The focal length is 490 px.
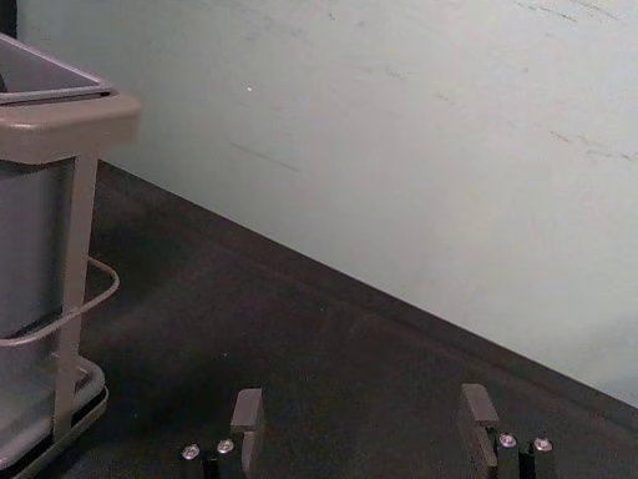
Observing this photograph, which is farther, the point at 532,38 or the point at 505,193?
the point at 505,193

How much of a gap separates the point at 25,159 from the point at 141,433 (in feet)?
0.571

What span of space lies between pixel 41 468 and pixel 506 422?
0.280 m

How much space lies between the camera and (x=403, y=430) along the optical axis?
1.012ft

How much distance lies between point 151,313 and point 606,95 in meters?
0.558

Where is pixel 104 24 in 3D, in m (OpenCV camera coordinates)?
(-0.334, -0.334, 0.751)

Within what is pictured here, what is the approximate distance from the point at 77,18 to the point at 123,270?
59.8 cm

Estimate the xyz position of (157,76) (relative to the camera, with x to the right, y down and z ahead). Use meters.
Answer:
(-0.251, -0.253, 0.757)

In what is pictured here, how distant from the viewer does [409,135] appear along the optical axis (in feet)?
2.186

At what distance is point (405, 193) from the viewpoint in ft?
2.297

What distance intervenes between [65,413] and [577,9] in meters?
0.623

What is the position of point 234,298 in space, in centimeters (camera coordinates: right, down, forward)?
(-6.2, 4.3, 36.4)

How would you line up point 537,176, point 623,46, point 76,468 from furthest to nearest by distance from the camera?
point 537,176 → point 623,46 → point 76,468

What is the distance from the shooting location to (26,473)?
0.220m

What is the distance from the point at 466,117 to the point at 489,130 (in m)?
0.033

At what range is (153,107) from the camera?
0.780 meters

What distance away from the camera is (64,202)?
169 mm

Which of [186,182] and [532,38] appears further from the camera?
[186,182]

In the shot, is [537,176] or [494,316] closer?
[537,176]

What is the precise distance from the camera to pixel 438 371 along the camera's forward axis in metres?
0.359

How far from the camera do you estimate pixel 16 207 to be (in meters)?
0.158

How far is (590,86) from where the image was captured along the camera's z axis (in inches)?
22.43

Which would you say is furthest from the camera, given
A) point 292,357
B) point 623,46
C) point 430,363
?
point 623,46
